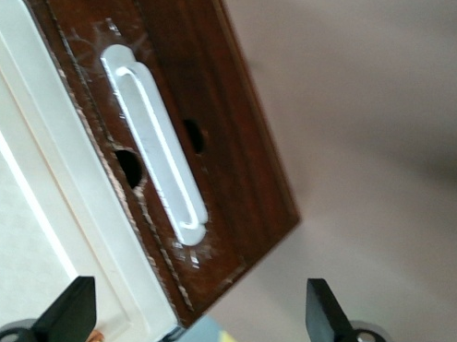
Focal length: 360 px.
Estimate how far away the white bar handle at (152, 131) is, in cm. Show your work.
Actual size ≈ 20.8 cm
Endpoints: (116, 45), (200, 241)
Size in pixels = √((200 - 116)² + (241 - 45)²) = 213 px
Depth = focal length × actual size / size in pixels = 360 × 20.8 / 213 = 35.2 cm
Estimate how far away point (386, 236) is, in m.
0.404
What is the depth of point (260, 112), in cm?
45.1
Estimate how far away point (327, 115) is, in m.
0.391
